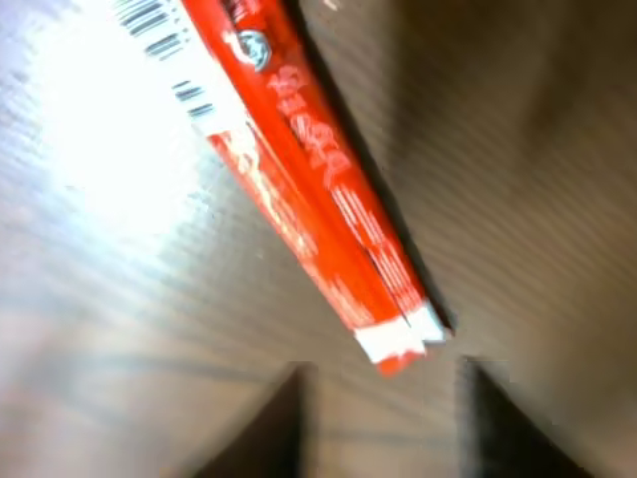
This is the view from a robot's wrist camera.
Input: what depth is the barcode at
[cm] A rough figure will do.
Output: approx. 8 cm
Input: For the gripper to line up with the barcode, what vertical move in the end effector's frame is needed? [cm] A rough figure will do.
Output: up by 8 cm
Input: fingertips—the red packet distance? [cm] A rough figure will do.
Output: approx. 8 cm
